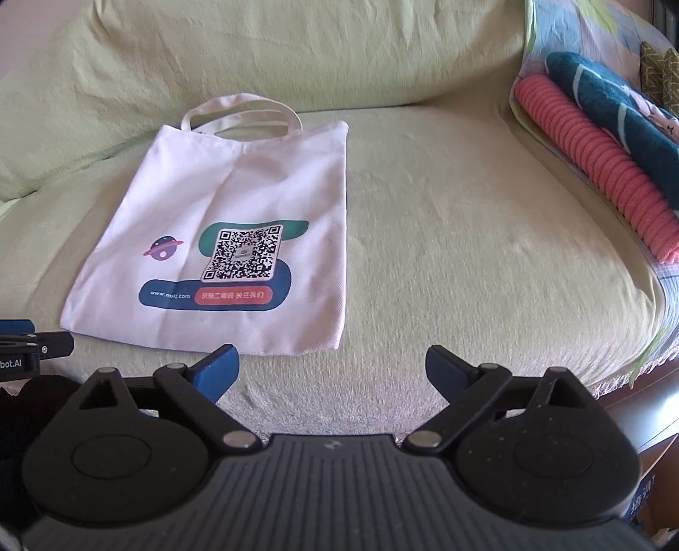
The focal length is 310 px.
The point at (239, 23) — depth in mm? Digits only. 470
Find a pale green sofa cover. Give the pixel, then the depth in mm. (467, 233), 357 mm
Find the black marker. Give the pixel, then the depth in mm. Not in view.
